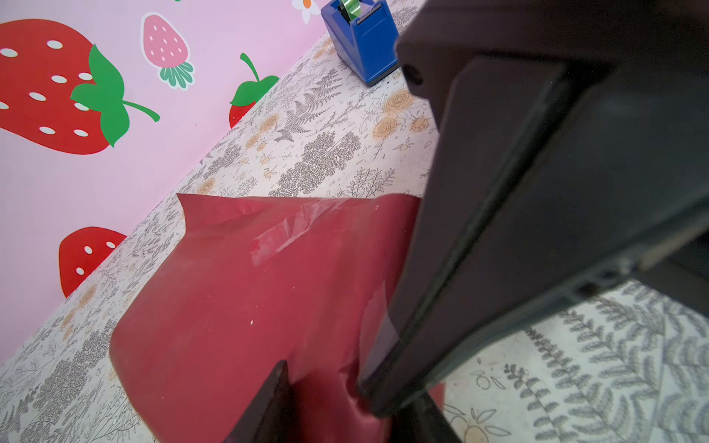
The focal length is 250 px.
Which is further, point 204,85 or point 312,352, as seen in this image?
point 204,85

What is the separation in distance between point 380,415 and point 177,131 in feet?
1.893

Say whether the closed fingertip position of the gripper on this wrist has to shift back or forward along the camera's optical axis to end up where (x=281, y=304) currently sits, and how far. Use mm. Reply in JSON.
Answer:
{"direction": "forward", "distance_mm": 21}

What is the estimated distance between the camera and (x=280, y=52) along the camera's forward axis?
524 mm

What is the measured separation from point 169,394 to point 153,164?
1.636ft

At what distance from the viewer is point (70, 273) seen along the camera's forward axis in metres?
0.472

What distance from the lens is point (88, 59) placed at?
15.02 inches

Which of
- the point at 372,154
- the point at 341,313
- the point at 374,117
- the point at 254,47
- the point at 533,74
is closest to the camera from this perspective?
the point at 533,74

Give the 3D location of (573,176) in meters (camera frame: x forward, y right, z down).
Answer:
(0.039, 0.036, -0.008)

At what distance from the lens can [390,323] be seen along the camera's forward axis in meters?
0.061

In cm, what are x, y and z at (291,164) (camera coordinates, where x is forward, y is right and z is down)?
(32.8, -7.0, -8.4)

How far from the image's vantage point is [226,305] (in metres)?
0.130

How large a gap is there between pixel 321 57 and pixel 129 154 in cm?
39.0

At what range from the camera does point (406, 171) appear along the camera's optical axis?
0.748 ft

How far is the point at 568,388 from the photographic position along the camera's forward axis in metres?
0.116

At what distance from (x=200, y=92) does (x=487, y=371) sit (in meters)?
0.587

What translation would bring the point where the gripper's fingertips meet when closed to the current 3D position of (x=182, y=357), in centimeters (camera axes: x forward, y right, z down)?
(3.2, -8.1, 0.8)

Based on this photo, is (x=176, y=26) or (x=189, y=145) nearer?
(x=176, y=26)

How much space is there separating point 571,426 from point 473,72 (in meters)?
0.146

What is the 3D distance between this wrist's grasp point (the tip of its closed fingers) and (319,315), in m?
0.023

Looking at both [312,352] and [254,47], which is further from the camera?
[254,47]

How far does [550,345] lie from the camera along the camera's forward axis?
125mm

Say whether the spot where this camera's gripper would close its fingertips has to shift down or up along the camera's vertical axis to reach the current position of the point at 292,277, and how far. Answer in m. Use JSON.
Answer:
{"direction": "up", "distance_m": 0.030}

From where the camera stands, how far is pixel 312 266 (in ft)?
0.383

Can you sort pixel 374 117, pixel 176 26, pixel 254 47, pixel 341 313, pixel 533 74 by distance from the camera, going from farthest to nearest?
pixel 254 47, pixel 176 26, pixel 374 117, pixel 341 313, pixel 533 74

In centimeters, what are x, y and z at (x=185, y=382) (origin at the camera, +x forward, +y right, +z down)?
(11.7, -7.5, 6.6)

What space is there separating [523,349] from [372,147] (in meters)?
0.208
